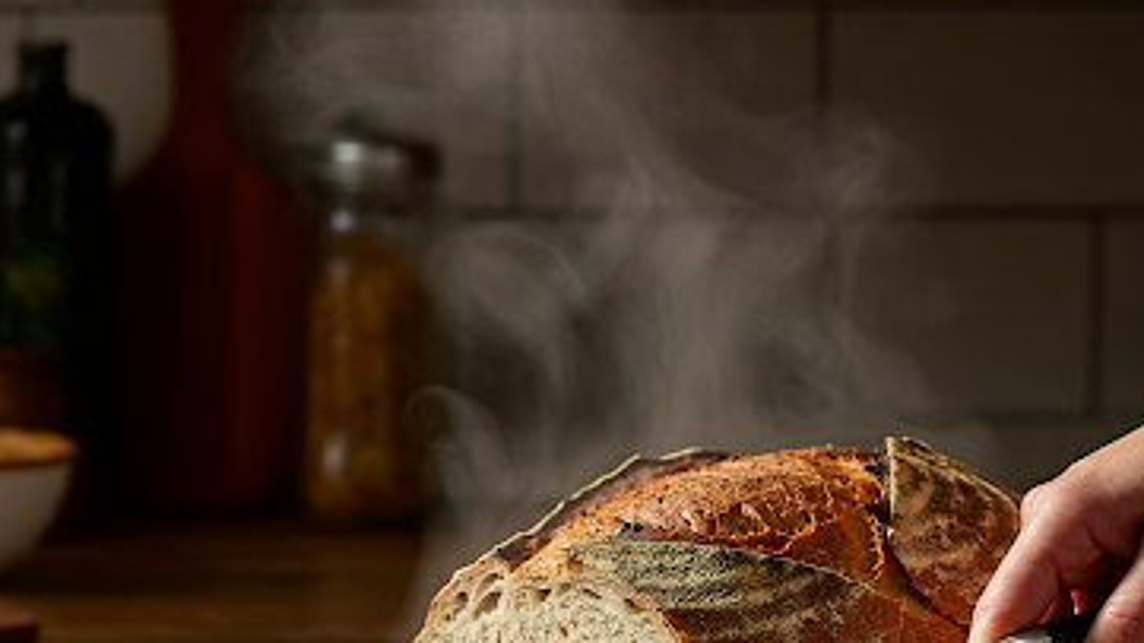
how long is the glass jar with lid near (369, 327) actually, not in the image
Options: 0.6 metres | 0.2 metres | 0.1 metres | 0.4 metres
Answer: 0.2 metres
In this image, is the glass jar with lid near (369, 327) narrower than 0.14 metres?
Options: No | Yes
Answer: Yes
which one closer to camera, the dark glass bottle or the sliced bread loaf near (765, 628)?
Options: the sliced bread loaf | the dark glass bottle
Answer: the sliced bread loaf
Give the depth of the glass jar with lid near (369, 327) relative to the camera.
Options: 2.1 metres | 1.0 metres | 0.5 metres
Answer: 2.1 metres
